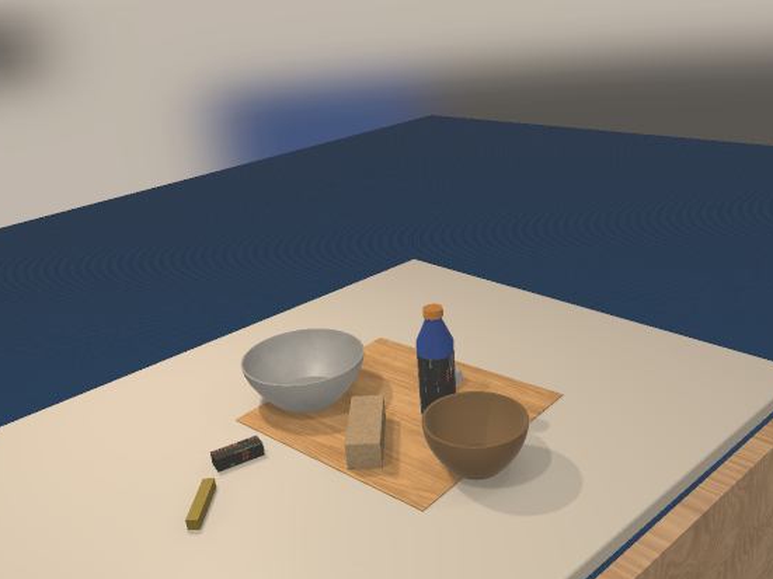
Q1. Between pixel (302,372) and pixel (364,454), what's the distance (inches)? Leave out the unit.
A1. 12.1

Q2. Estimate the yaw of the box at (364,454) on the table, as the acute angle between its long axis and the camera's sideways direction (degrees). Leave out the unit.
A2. 88

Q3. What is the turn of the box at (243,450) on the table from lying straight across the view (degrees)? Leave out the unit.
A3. 31

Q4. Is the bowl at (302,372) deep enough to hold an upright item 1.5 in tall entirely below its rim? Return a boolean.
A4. true

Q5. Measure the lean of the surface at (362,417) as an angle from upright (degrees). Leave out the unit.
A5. 90

